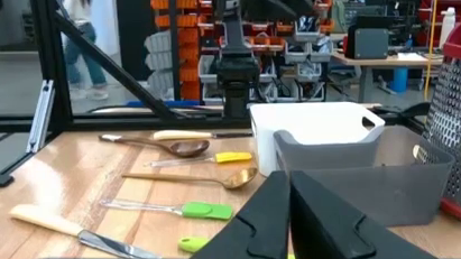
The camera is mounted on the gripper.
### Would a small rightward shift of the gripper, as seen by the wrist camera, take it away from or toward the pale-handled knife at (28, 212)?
Away from

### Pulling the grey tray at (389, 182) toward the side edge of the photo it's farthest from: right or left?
Left

